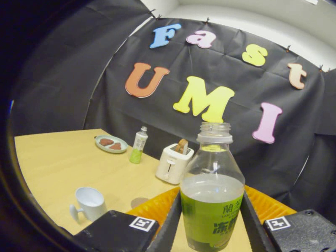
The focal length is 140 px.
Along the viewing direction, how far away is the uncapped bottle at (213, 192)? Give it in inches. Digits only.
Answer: 3.6
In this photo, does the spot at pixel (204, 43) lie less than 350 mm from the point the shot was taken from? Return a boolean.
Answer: False
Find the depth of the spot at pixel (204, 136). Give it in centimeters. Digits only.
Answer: 11.2
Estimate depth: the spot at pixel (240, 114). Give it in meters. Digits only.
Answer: 0.775
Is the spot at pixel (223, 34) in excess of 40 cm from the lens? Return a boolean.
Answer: True
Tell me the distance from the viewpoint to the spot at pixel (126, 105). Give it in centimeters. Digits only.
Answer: 97.9
